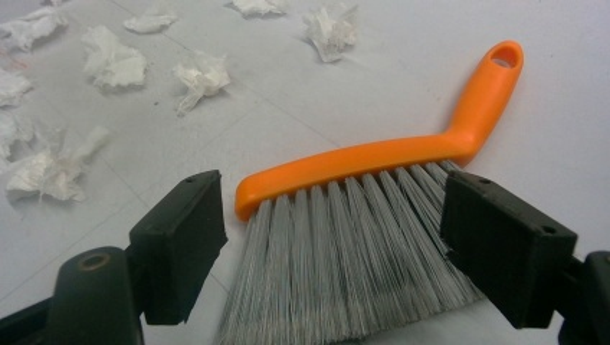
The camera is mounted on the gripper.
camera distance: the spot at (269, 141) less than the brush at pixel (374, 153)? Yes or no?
No
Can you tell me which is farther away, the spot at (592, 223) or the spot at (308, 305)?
The spot at (592, 223)
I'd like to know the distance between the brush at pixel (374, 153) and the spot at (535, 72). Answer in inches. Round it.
6 inches
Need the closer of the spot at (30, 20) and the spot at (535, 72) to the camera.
The spot at (535, 72)
